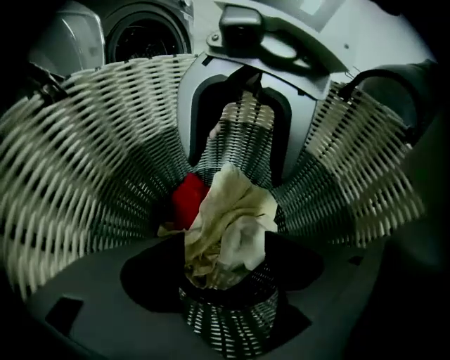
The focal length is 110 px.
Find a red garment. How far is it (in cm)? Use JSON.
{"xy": [188, 200], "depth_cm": 24.7}
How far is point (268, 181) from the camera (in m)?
0.258
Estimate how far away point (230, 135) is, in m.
0.239
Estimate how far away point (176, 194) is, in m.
0.250
